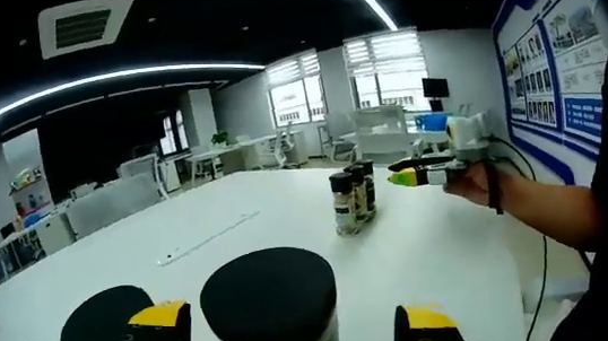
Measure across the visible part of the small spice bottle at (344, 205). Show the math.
Physical span ≈ 10.9 cm
Edge pixels: (340, 173), (348, 234)
Span in pixels = √((348 - 340)² + (234 - 173)²) = 62 px
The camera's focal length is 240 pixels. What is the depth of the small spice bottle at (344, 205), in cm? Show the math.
Depth = focal length × physical span / span in pixels = 240 × 10.9 / 62 = 42.2 cm
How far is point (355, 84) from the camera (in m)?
4.271
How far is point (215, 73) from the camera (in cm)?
502.4
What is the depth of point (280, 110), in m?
5.544
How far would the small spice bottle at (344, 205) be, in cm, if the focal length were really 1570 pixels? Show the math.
Depth = focal length × physical span / span in pixels = 1570 × 10.9 / 62 = 276.0 cm
